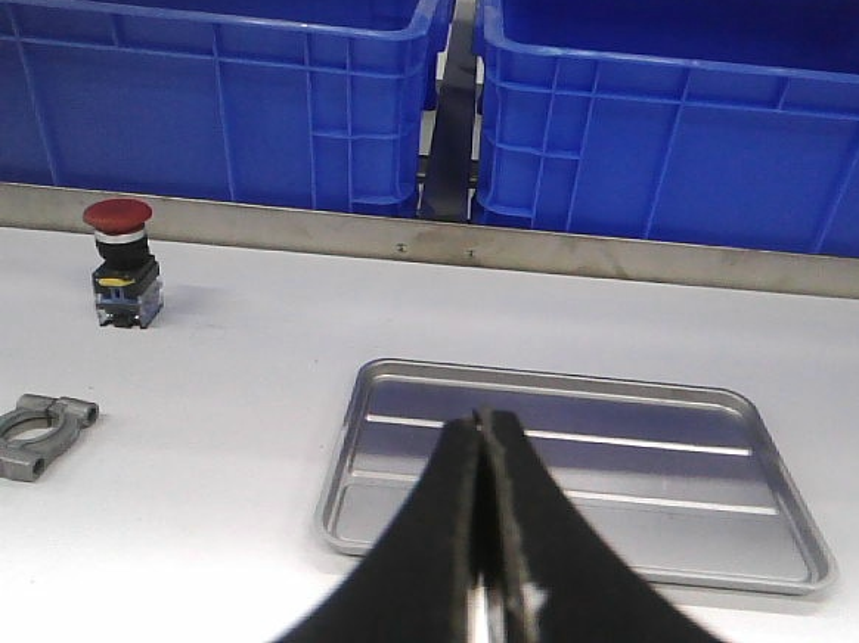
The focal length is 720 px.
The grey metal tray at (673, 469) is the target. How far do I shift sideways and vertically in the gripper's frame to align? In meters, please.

0.106 meters to the right and 0.166 meters down

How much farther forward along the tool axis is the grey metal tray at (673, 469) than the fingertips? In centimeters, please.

About 23.2 centimeters

